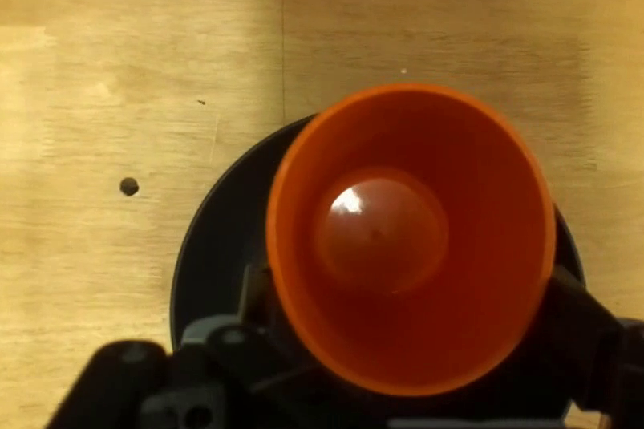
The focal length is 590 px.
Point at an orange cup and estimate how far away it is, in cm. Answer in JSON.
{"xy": [411, 211], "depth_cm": 21.9}
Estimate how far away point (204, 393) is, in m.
0.113
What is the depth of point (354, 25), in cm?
32.6
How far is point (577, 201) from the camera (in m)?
0.324
